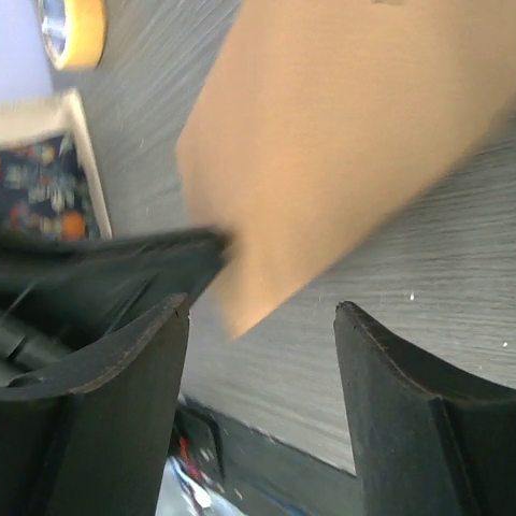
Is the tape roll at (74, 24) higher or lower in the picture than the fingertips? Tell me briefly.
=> In the picture, the tape roll at (74, 24) appears higher than the fingertips.
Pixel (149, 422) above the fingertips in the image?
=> No.
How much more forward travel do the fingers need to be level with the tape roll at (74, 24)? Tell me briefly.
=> 0.383 m.
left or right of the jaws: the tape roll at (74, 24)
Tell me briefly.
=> Left, no doubt.
